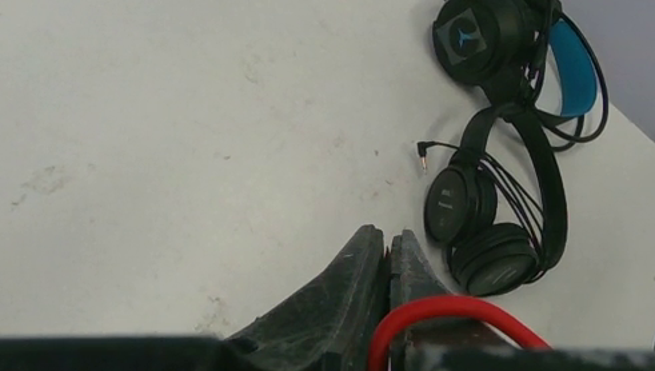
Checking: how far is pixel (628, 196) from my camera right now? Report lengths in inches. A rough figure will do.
25 inches.
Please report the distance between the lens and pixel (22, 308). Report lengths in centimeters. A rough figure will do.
36 centimeters.
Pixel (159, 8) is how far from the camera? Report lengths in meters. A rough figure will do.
0.49 meters.
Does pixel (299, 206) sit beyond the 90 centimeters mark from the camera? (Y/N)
N.
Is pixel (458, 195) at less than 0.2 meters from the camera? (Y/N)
N.
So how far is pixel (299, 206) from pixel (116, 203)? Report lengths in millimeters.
129 millimeters.
